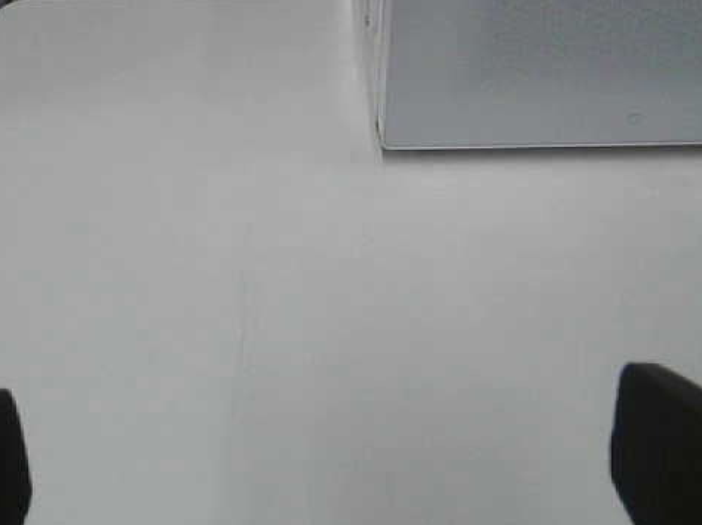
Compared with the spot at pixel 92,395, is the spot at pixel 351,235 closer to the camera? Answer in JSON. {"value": false}
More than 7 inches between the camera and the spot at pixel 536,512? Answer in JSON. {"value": true}
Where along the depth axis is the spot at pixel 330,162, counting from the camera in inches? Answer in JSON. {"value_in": 22.0}
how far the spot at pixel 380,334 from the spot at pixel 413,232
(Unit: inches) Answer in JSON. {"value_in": 3.6}
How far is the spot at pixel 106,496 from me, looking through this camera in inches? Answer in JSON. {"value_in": 15.0}
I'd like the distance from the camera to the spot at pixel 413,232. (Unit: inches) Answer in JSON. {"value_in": 20.1}
